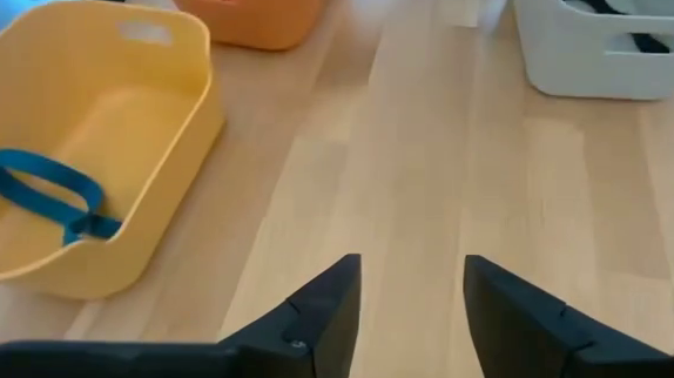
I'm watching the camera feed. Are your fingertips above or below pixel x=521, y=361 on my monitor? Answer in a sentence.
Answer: In the camera image, the fingertips are above pixel x=521, y=361.
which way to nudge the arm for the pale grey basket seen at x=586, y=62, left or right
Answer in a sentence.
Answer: Relative to my fingers, the pale grey basket seen at x=586, y=62 is on my right.
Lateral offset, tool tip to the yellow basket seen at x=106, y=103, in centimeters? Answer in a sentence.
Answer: Measured left/right from the fingertips, the yellow basket seen at x=106, y=103 sits 24.0cm to the left.
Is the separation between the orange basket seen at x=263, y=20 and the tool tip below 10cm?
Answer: No.
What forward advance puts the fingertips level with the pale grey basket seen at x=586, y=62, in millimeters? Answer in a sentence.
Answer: Along where the gripper points, the separation between its tips and the pale grey basket seen at x=586, y=62 is 218mm.
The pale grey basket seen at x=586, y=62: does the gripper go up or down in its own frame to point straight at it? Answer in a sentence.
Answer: To aim directly at the pale grey basket seen at x=586, y=62, the end effector must shift, in its own frame, up.
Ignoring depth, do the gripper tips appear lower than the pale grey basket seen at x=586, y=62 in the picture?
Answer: Yes.
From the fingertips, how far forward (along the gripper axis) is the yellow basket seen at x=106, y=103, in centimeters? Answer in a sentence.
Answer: The axial distance from the jaws to the yellow basket seen at x=106, y=103 is 23.8cm.
